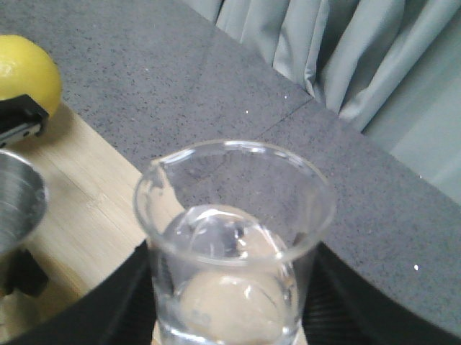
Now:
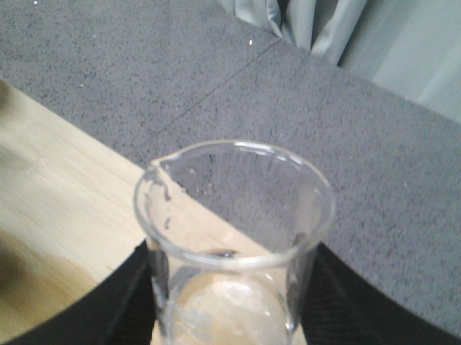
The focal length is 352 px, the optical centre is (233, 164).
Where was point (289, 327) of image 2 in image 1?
moved
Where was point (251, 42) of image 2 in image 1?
[286, 97]
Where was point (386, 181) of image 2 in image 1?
[400, 259]
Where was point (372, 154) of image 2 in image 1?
[388, 230]
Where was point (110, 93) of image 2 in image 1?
[159, 130]
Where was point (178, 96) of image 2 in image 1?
hidden
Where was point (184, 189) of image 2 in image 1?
moved
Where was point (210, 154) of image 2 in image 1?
moved
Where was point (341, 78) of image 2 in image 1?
[364, 147]
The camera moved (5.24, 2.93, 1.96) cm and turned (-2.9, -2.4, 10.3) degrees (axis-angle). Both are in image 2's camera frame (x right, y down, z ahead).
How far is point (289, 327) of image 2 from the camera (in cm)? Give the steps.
Same point in image 1: it moved, so can't triangulate
Estimated depth ≈ 7.7 cm
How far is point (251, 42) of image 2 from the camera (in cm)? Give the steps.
Same point in image 1: (286, 97)
Lens distortion: small
With the camera's turn undone = (286, 97) rotated by (2.9, 2.4, -10.3) degrees = (287, 68)
Parallax in x = 287 − 251 = 36 px
Pixels from centre = 287 − 233 = 54 px
Depth = (focal length × move right − pixels from centre × move ahead) / parallax = (352 × 5.24 − 54 × 1.96) / 36 = (1844.48 − 105.84) / 36 = 1738.64 / 36 = 48.3 cm
